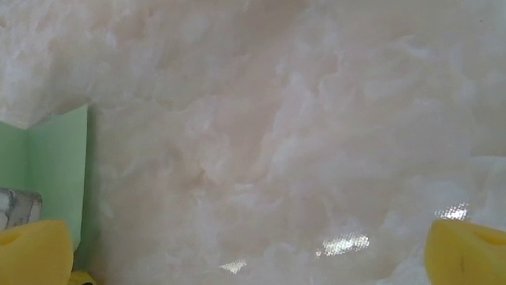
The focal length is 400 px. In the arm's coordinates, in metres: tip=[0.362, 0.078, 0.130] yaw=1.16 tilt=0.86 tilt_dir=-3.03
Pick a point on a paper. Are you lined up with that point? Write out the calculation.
Paper: pixel (41, 158)
Spot straight below the gripper: (373, 216)
Gap right in the image ≈ -0.262 m
Gap up in the image ≈ 0.041 m
Image right, in the arm's axes = (cos(yaw), sin(yaw)) = (cos(1.16), sin(1.16)) = (0.399, 0.917)
Image up, in the arm's axes = (-sin(yaw), cos(yaw)) = (-0.917, 0.399)
Move = gap right × image right + gap up × image up = -0.262 × (0.399, 0.917) + 0.041 × (-0.917, 0.399) = (-0.142, -0.224) m
Target = tip + move = (0.362, 0.078) + (-0.142, -0.224) = (0.220, -0.146) m
Length of the move = √((-0.142)² + (-0.224)²) = 0.265 m
Lined up (within 0.02 m)? 0.265 ≥ 0.02, so no
